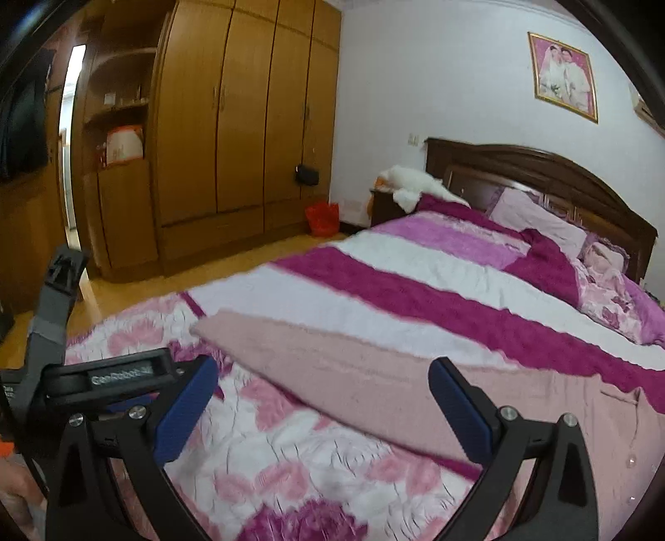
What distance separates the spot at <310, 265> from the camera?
About 55.0 centimeters

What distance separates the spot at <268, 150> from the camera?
About 163.2 centimeters

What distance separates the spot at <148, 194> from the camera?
About 116.7 centimeters

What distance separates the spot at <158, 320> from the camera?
About 32.4 centimeters

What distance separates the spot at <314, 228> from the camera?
About 219.9 centimeters

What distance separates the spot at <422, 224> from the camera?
About 101.5 centimeters

